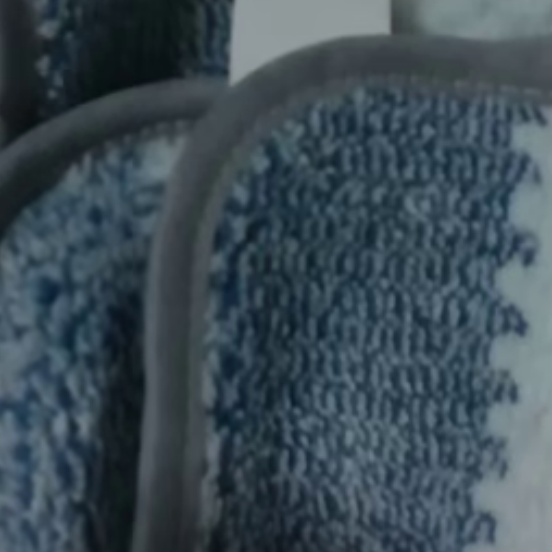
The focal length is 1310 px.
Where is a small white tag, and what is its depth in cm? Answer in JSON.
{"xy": [287, 7], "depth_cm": 17.7}
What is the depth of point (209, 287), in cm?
16.3
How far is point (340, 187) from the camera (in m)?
0.165
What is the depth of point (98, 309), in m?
0.174
